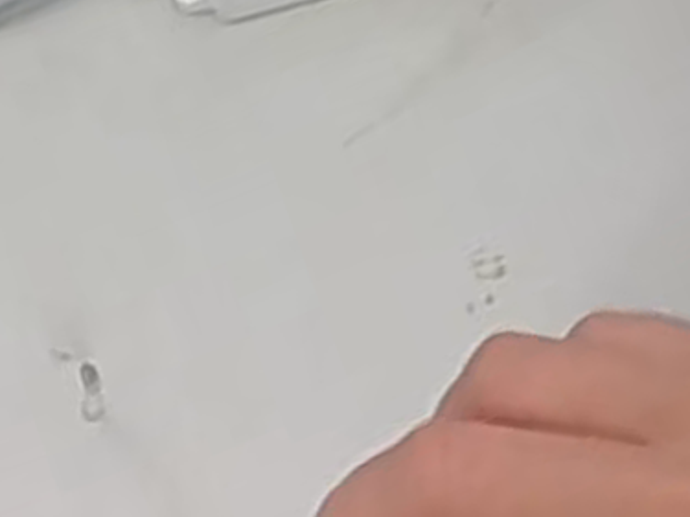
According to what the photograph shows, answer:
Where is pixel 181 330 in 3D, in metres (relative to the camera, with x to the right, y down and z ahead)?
(-0.043, 0.018, 0.385)

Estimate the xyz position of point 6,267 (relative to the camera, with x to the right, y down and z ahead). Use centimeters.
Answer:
(-9.1, 0.2, 39.9)

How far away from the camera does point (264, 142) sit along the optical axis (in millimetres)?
419

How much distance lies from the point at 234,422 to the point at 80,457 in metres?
0.04

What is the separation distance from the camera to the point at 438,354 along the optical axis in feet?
1.22

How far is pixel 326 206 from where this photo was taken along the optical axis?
0.41 m

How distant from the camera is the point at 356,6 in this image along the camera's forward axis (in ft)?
1.47

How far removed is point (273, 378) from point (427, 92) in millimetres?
103

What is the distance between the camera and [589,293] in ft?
1.23

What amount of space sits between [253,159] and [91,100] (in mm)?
53

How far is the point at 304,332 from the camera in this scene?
381 mm

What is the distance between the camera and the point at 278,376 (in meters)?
0.37

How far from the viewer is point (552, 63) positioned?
425 mm

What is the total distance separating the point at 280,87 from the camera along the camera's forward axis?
0.43 metres

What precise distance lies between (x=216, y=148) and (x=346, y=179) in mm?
40

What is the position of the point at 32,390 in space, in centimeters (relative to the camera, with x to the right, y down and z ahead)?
(-7.9, 3.3, 37.8)

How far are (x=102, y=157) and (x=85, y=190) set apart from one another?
0.01 meters

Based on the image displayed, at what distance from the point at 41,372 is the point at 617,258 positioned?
15.1 cm
